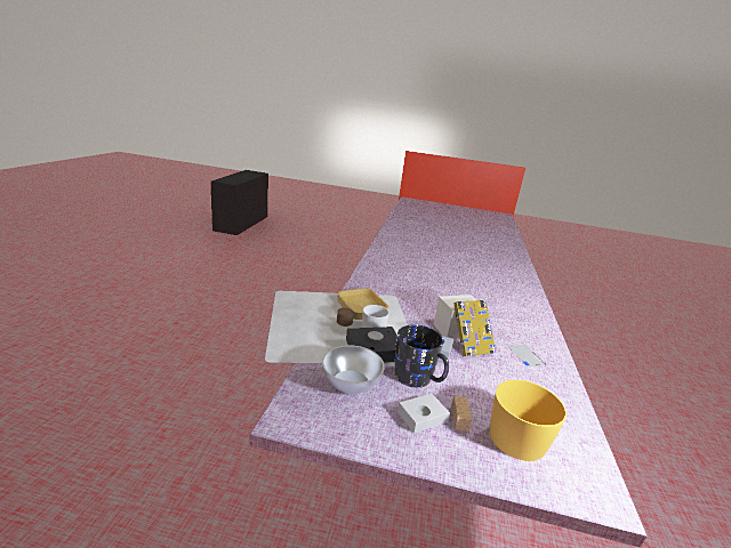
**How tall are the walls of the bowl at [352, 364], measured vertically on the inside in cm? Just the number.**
4.5

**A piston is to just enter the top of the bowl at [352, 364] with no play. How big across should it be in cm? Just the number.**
11.7

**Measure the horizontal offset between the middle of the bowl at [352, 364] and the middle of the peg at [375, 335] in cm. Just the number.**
13.4

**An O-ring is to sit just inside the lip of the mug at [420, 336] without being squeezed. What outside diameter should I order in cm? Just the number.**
8.8

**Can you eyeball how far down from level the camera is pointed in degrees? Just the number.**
24

